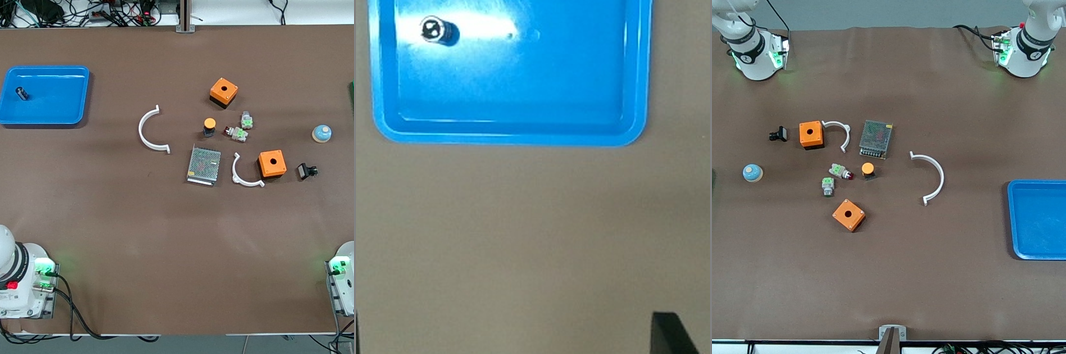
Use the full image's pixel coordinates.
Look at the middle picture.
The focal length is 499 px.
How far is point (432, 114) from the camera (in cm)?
63.5
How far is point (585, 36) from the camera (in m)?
0.61
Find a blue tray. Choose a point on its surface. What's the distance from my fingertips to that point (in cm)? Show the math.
Where the fingertips would meet: pixel (504, 339), depth: about 16.4 cm
Blue tray: pixel (506, 131), depth: about 61.7 cm
Ahead = object depth - fingertip depth = 61.7 - 16.4 = 45.3 cm
Right of the fingertips: about -2.6 cm
Down from the fingertips: about -8.7 cm
Total distance = sqrt(ahead^2 + right^2 + down^2) = sqrt(45.3^2 + (-2.6)^2 + (-8.7)^2) = 46.2 cm
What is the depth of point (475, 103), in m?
0.63
